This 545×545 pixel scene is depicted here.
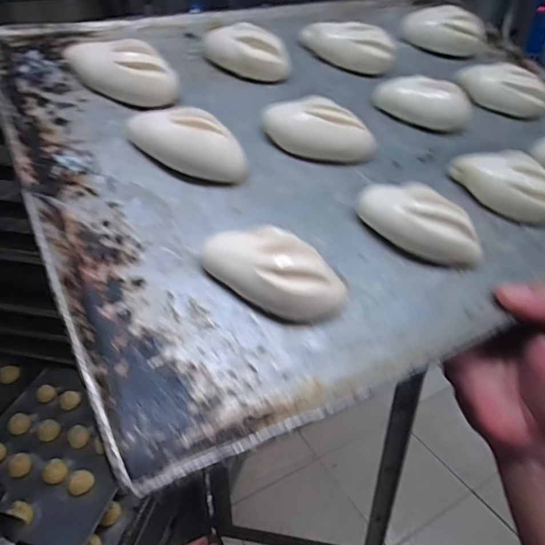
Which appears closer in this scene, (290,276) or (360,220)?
(290,276)

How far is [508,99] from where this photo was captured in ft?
1.221

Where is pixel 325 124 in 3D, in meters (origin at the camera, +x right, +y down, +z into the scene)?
(0.034, -0.096, 0.294)

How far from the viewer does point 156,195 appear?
0.267 meters

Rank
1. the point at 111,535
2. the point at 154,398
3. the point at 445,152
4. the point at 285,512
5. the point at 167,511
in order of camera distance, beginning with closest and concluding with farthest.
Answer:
the point at 154,398 < the point at 445,152 < the point at 111,535 < the point at 167,511 < the point at 285,512

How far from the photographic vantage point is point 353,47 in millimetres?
371

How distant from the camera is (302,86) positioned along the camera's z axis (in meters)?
0.362

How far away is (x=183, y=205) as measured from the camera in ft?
0.875

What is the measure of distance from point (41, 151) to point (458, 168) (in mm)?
265

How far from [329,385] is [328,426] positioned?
1.473 meters

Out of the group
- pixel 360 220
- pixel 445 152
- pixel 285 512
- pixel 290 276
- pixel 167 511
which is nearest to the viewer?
pixel 290 276

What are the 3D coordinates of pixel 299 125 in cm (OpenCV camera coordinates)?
(1.7, -9.6, 29.6)

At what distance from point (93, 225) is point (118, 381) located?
0.293ft

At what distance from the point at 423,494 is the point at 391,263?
1524 millimetres

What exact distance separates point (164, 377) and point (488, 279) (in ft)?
0.629

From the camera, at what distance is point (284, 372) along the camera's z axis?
21.6 centimetres

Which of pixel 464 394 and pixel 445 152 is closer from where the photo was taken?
pixel 464 394

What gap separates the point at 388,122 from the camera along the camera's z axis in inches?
13.73

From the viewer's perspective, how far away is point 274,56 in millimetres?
343

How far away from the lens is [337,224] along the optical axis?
27.6cm

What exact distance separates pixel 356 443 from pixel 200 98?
1.487 m

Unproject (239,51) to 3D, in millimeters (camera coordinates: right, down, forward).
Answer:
(-25, -163, 334)

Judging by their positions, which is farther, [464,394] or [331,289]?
[464,394]
